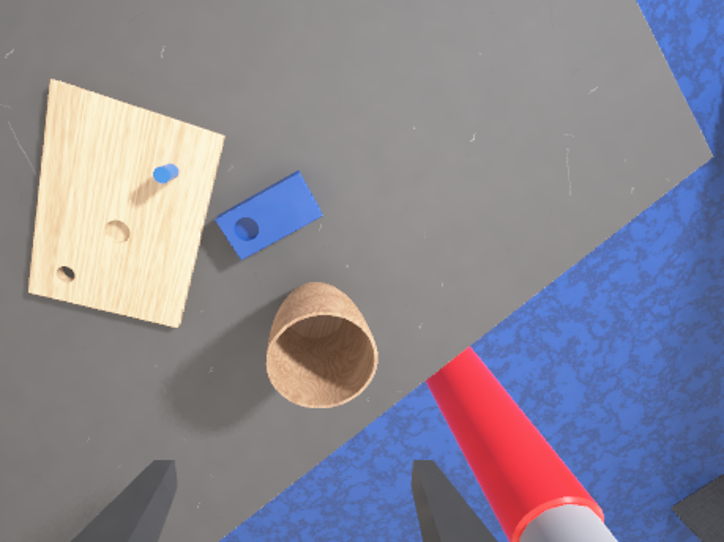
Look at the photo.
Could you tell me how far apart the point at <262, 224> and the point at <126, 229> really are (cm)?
9
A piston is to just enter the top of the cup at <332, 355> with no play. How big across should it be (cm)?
6
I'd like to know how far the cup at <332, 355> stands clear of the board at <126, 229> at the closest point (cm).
6
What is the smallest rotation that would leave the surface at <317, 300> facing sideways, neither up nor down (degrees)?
3
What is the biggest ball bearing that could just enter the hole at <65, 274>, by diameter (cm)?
1
